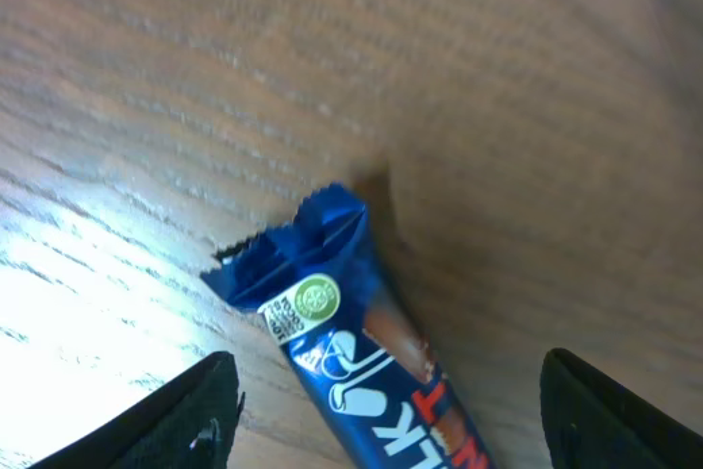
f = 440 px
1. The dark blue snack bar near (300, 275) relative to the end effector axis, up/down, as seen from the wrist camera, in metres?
up by 0.024
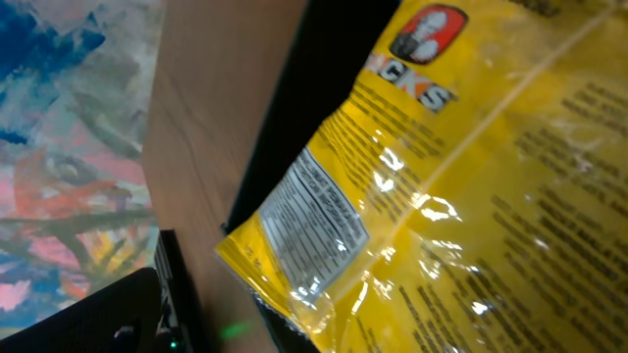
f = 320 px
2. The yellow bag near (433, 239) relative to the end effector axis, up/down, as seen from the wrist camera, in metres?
up by 0.029
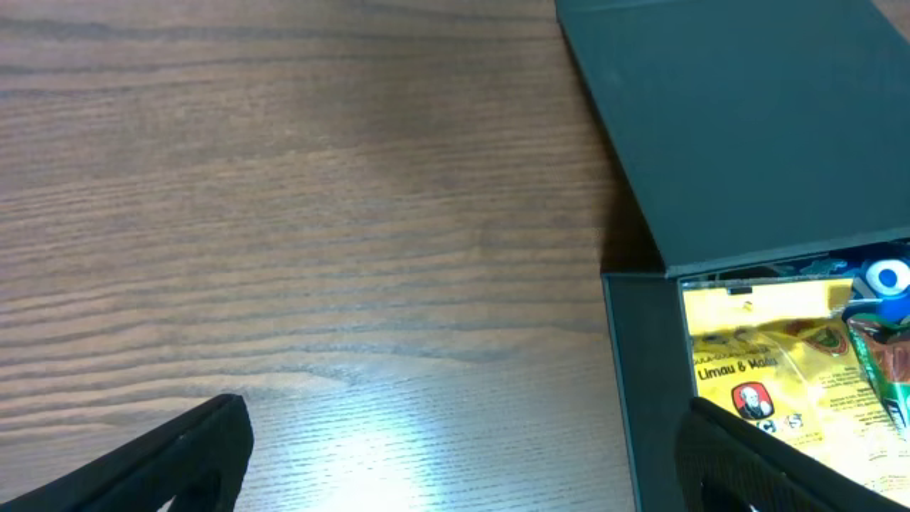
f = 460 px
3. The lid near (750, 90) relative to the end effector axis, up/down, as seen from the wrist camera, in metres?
up by 0.043
